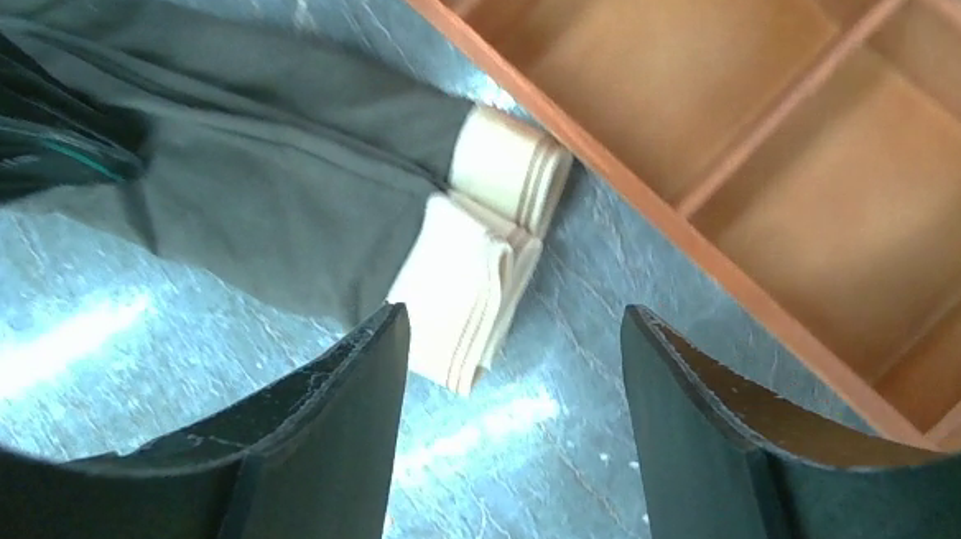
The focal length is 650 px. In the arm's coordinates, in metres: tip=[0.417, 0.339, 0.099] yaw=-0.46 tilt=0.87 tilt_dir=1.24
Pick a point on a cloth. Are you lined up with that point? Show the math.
Cloth: pixel (298, 179)
Where the gripper would land if lowered straight down: (550, 287)
Error right in the image ≈ -0.087 m
Error up in the image ≈ 0.038 m
Image right, in the arm's axes = (cos(yaw), sin(yaw)) = (cos(-0.46), sin(-0.46)) = (0.896, -0.444)
Image up, in the arm's axes = (-sin(yaw), cos(yaw)) = (0.444, 0.896)
Move = error right × image right + error up × image up = -0.087 × (0.896, -0.444) + 0.038 × (0.444, 0.896) = (-0.061, 0.073) m
Goal = tip + move = (0.417, 0.339) + (-0.061, 0.073) = (0.356, 0.412) m
Distance to move = √((-0.061)² + 0.073²) = 0.095 m
Lined up (within 0.02 m)? 0.095 ≥ 0.02, so no
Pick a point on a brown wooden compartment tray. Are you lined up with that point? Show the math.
Brown wooden compartment tray: pixel (784, 32)
Where the gripper would land if lowered straight down: (550, 287)
Error right in the image ≈ 0.078 m
Error up in the image ≈ 0.084 m
Image right, in the arm's axes = (cos(yaw), sin(yaw)) = (cos(-0.46), sin(-0.46)) = (0.896, -0.444)
Image up, in the arm's axes = (-sin(yaw), cos(yaw)) = (0.444, 0.896)
Move = error right × image right + error up × image up = 0.078 × (0.896, -0.444) + 0.084 × (0.444, 0.896) = (0.107, 0.041) m
Goal = tip + move = (0.417, 0.339) + (0.107, 0.041) = (0.524, 0.380) m
Distance to move = √(0.107² + 0.041²) = 0.115 m
Lined up (within 0.02 m)? 0.115 ≥ 0.02, so no
